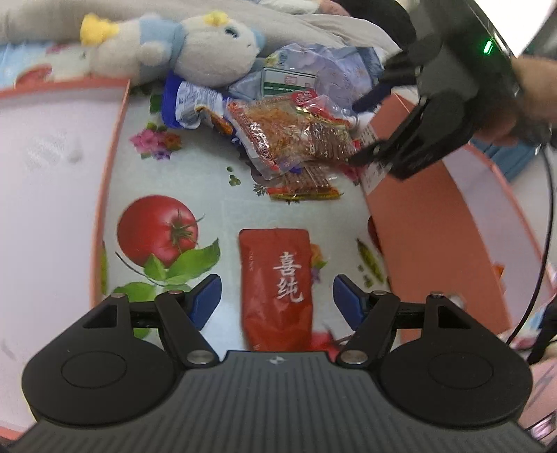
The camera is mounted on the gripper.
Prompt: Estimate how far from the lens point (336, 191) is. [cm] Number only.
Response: 30.4

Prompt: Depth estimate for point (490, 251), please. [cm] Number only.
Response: 39.4

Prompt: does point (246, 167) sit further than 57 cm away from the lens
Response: Nope.

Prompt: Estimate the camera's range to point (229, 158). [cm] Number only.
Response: 27.1

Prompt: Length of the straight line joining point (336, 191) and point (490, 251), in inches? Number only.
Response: 15.2

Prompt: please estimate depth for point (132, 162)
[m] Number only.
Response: 0.218

